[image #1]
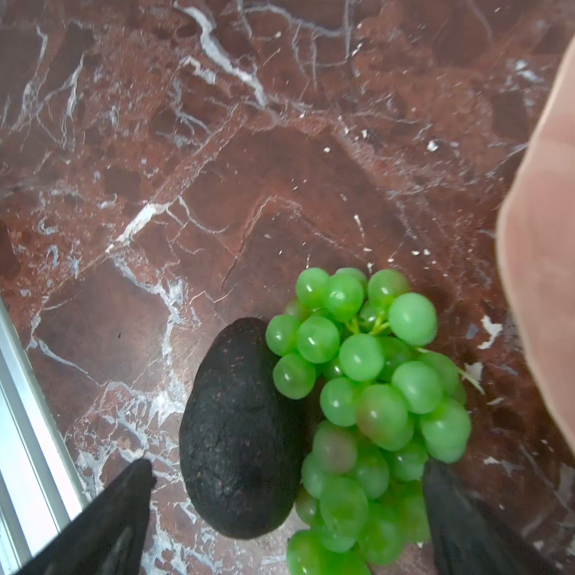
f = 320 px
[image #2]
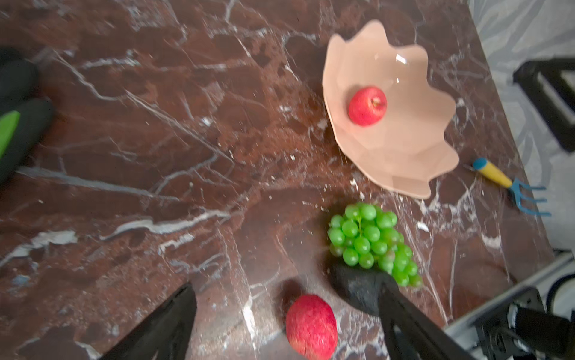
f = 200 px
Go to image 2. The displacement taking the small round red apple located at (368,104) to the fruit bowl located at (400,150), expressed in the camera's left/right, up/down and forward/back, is 77 mm right, 55 mm down and 56 mm forward.
